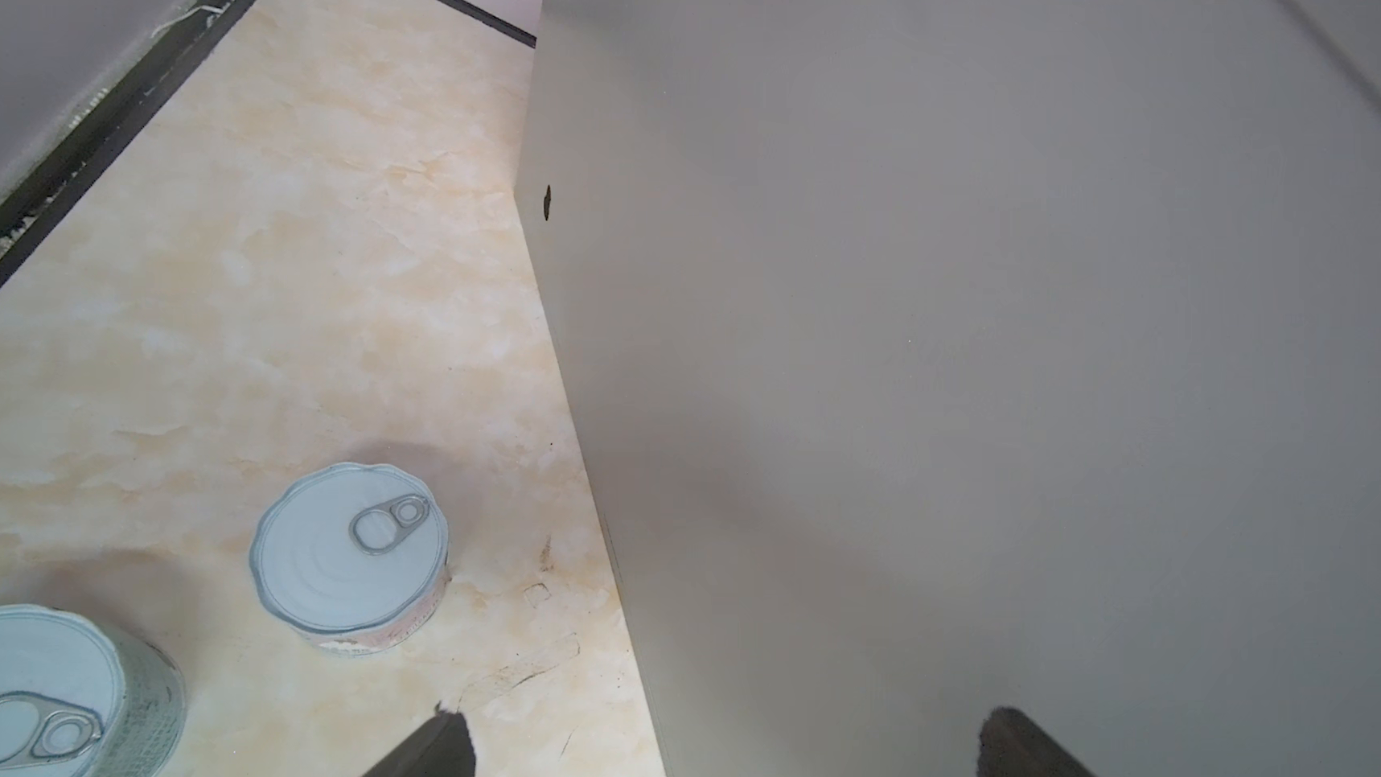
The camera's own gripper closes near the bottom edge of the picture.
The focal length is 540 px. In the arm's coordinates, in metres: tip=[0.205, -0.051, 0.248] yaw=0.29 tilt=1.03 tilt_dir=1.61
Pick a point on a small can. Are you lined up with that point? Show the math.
Small can: pixel (348, 555)
Where the gripper would land if lowered vertically: (538, 761)
Offset right in the picture: about -0.101 m
Offset up in the picture: about 0.074 m
Picture right, in the arm's axes = (cos(yaw), sin(yaw)) = (cos(0.29), sin(0.29)) = (0.958, 0.286)
Picture up, in the arm's axes = (-sin(yaw), cos(yaw)) = (-0.286, 0.958)
Move = offset right * picture right + offset up * picture up = -0.101 * (0.958, 0.286) + 0.074 * (-0.286, 0.958) = (-0.118, 0.042) m
Goal = tip + move = (0.205, -0.051) + (-0.118, 0.042) = (0.087, -0.009) m
Distance to move = sqrt((-0.118)^2 + 0.042^2) = 0.125 m
Lined up (within 0.02 m)? 0.125 >= 0.02, so no
